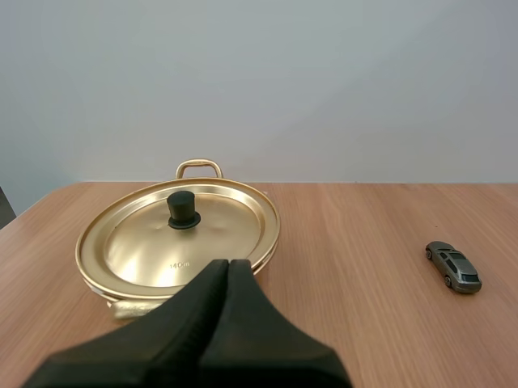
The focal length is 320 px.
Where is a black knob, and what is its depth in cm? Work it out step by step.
Pixel: (184, 208)
Endpoints: (182, 190), (185, 228)
Size in the image = √((185 - 182)² + (228 - 190)²) = 38 px
Actual size ≈ 3.2 cm
Distance = focal length × actual size / size in the image = 320 × 3.2 / 38 = 26.9 cm
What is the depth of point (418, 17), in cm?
38.3
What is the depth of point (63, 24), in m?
0.396
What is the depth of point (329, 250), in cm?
35.7
